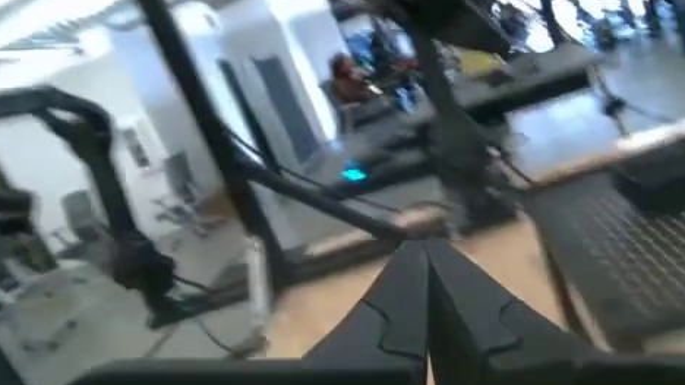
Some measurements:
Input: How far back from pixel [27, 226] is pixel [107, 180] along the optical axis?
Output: That's about 217mm.
